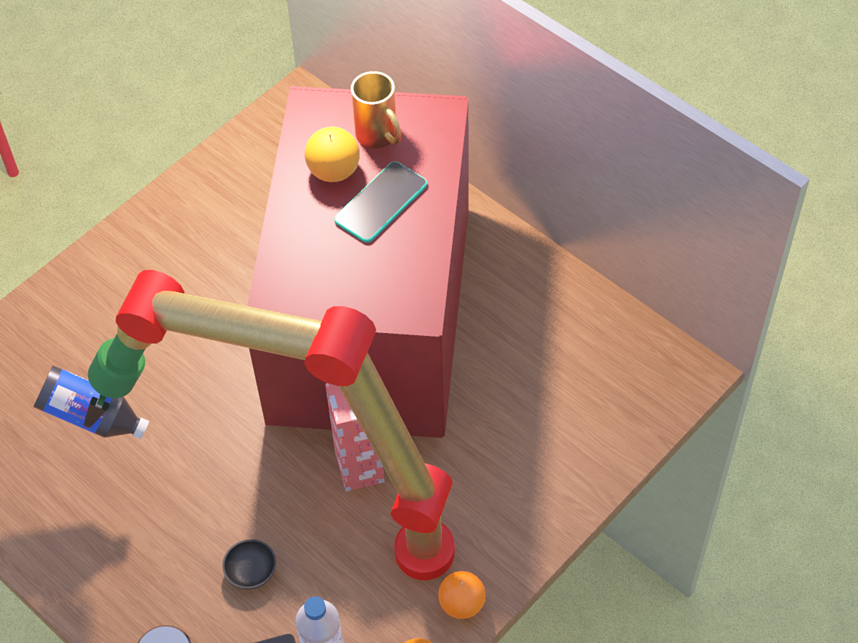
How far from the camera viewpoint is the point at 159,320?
83.14 inches

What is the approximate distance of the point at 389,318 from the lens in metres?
2.30

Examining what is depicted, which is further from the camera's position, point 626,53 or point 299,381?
point 626,53

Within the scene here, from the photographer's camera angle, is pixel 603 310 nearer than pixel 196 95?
Yes

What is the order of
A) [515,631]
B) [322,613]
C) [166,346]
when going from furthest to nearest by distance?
[515,631] → [166,346] → [322,613]

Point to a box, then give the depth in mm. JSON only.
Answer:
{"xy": [352, 444], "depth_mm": 2358}

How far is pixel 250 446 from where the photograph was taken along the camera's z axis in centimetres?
252.1

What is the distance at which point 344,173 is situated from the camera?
2403 mm

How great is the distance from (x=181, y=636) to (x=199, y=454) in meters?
0.32

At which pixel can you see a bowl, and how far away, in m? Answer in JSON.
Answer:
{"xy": [249, 564], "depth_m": 2.402}

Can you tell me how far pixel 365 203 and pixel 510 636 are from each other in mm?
1211

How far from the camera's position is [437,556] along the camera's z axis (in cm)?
236.8

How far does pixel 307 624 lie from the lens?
2219mm

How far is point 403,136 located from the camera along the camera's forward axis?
2491mm

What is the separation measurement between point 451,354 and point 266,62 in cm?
182.8

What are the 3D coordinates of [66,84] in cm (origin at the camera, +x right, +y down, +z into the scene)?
(-94.3, -61.7, 413.4)

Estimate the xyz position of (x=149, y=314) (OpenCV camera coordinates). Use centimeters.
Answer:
(-37.1, -0.9, 210.9)

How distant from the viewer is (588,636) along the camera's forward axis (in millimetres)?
3251

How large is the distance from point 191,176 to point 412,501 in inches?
35.21
